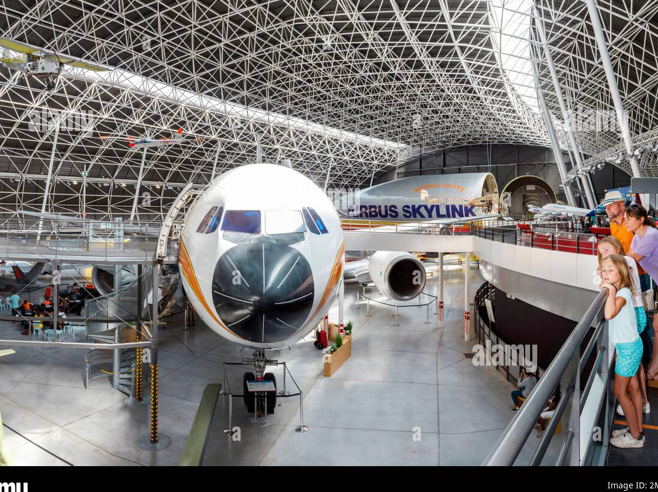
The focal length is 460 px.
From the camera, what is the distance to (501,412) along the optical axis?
46.8 feet

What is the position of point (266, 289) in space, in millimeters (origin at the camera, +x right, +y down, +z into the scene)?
(-1061, 733, 7910)

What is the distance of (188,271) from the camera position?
9.47 metres

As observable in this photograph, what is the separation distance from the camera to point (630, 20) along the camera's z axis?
23712 mm

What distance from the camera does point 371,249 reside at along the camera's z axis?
76.3ft

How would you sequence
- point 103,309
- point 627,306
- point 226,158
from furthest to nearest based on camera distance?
1. point 226,158
2. point 103,309
3. point 627,306

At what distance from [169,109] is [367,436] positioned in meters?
39.0

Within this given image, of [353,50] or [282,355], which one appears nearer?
[282,355]

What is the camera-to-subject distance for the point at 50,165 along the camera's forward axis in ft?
128

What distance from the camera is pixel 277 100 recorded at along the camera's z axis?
45.4 metres

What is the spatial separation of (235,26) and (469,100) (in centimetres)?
2698

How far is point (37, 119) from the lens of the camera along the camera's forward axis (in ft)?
127

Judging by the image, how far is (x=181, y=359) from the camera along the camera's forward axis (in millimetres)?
19930

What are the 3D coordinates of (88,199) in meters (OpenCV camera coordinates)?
(-27.46, -5.28, 52.80)

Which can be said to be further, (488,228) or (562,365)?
(488,228)

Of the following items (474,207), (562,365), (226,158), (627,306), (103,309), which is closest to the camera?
(562,365)

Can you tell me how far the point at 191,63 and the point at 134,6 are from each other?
934cm

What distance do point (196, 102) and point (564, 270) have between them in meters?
39.0

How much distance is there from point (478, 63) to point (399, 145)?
117ft

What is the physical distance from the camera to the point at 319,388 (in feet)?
53.6

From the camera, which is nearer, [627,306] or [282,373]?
[627,306]

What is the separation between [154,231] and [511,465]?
25.3 metres

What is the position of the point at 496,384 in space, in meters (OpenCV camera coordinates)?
(5.93, 4.90, 16.72)
